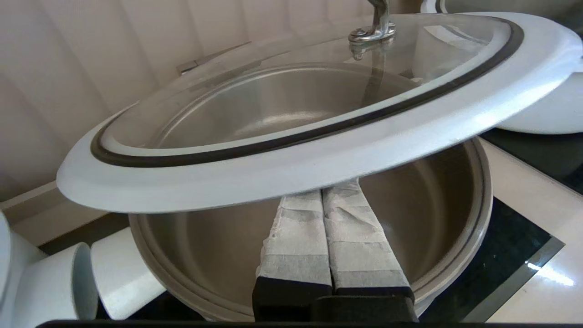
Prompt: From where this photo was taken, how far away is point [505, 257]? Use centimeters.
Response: about 30.6 centimeters

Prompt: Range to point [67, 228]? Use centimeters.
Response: about 36.4 centimeters

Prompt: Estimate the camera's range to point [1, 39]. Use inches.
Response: about 12.7 inches

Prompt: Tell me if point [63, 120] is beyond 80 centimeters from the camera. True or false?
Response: false

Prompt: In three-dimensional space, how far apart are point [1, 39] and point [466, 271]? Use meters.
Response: about 0.557 meters

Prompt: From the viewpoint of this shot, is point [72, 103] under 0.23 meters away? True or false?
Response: false

